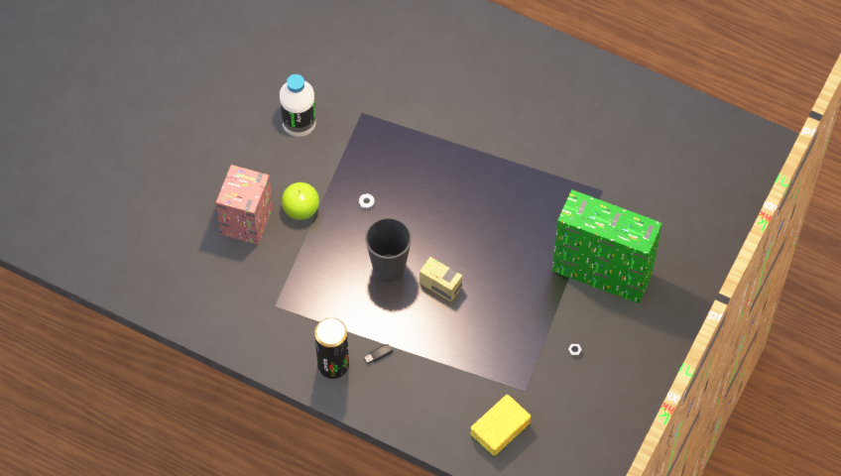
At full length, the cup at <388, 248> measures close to 0.12 metres.
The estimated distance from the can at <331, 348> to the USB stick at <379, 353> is 0.15 metres.
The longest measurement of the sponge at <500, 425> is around 0.09 metres.
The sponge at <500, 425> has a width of 0.06 metres.
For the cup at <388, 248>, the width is 0.07 metres.
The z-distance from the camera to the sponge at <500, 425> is 3.81 metres.
